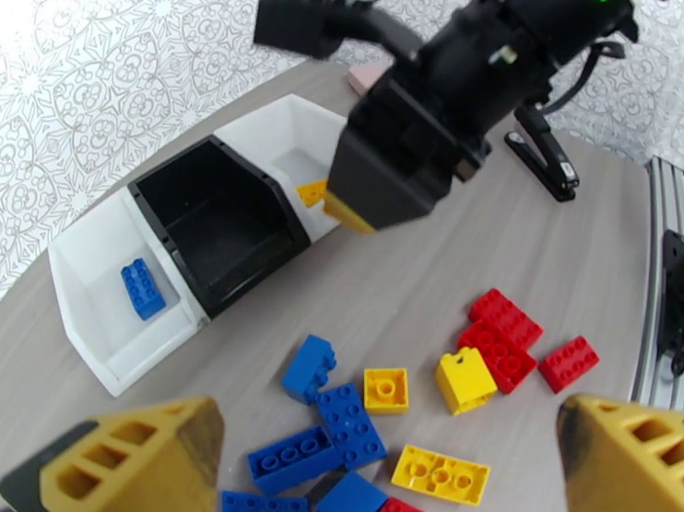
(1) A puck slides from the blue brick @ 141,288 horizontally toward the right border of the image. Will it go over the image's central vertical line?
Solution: yes
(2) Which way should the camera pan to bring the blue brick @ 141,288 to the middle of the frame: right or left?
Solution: left
